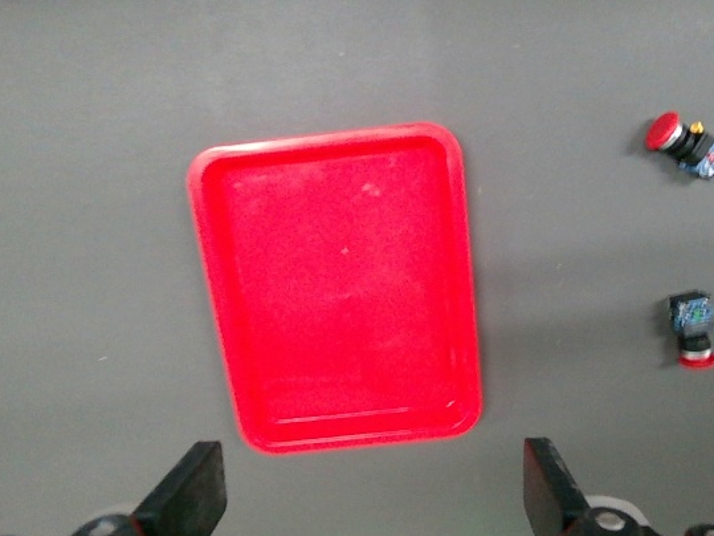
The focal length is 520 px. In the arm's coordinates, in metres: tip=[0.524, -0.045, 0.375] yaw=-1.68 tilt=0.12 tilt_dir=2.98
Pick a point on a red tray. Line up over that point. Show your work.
Red tray: at (334, 234)
Spot straight below the gripper: (400, 261)
Gap right in the picture ~ -0.068 m
Gap up in the picture ~ 0.031 m
Picture right, in the arm's axes = (cos(yaw), sin(yaw)) = (cos(-1.68), sin(-1.68)) = (-0.109, -0.994)
Picture up, in the arm's axes = (-sin(yaw), cos(yaw)) = (0.994, -0.109)
Move = gap right * picture right + gap up * picture up = -0.068 * (-0.109, -0.994) + 0.031 * (0.994, -0.109) = (0.038, 0.064) m
New position = tip + move = (0.524, -0.045) + (0.038, 0.064) = (0.562, 0.019) m
Length of the move = sqrt(0.038**2 + 0.064**2) = 0.074 m
Lined up already (within 0.02 m)? 0.074 >= 0.02, so no
